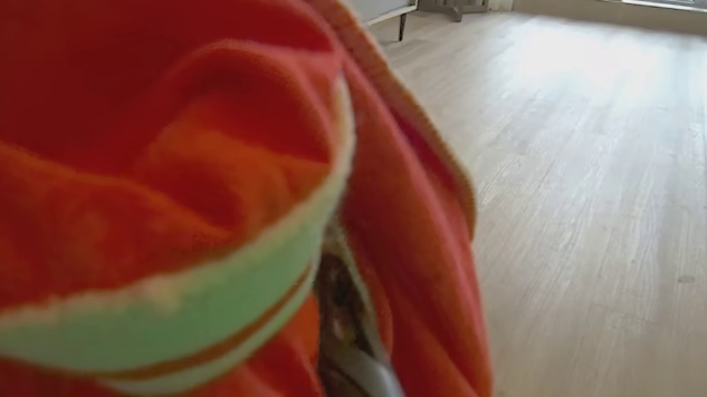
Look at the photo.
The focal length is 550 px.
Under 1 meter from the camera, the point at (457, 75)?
no
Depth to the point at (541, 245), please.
approximately 1.2 meters
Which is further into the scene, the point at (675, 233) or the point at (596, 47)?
the point at (596, 47)
